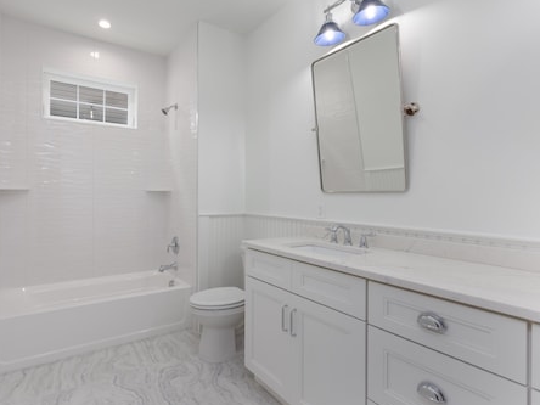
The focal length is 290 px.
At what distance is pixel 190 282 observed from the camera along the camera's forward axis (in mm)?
2664

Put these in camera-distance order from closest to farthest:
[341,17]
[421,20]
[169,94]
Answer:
[421,20] < [341,17] < [169,94]

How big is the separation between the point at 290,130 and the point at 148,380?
81.5 inches

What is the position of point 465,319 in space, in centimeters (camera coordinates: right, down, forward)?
(57, 35, 97)

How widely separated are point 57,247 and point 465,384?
122 inches

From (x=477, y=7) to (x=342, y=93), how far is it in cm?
71

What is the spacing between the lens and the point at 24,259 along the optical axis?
7.84 ft

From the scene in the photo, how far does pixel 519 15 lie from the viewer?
1.32 meters

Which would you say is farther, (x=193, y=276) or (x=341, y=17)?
(x=193, y=276)

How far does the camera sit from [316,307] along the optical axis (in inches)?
56.3

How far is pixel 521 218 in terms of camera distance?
133 cm

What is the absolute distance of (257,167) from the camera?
8.84ft

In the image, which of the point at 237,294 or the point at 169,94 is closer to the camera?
the point at 237,294

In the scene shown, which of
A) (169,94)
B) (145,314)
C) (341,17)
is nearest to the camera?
(341,17)

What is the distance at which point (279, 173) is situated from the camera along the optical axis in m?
2.49

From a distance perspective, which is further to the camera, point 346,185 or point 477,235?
point 346,185

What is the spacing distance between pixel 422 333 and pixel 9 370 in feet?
8.28

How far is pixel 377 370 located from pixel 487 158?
102cm

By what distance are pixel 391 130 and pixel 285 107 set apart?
3.17 ft

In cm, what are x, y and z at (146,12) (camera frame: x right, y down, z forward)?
(-109, -166, 232)

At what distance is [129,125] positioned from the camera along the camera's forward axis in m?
3.02

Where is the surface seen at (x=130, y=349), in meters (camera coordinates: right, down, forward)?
(-1.13, 1.18, 2.18)

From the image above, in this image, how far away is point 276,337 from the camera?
5.44ft
